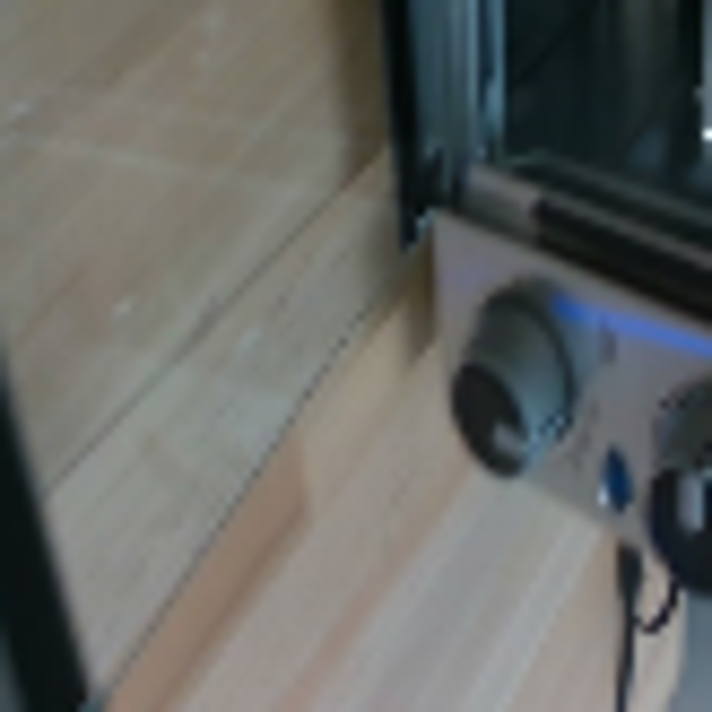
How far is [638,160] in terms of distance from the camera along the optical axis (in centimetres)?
31.9

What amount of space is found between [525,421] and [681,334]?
0.154 ft

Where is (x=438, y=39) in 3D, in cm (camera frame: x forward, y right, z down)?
(32.1, 2.5, -7.1)

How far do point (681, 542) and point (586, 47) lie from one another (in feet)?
0.440

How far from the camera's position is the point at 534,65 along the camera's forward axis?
357 mm

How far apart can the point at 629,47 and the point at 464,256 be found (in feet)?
0.257

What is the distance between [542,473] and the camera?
346mm

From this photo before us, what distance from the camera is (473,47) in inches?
12.87

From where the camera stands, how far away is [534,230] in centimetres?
32.3

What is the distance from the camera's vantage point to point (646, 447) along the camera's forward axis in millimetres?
313

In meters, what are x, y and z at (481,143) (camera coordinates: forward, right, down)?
(0.337, 0.040, -0.050)

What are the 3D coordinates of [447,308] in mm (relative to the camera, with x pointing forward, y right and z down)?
(353, 30, -12)

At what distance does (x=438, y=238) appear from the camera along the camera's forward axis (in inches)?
13.53

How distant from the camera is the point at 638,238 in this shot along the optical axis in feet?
0.987

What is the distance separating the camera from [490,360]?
314 mm

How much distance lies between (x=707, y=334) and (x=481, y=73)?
0.094 meters
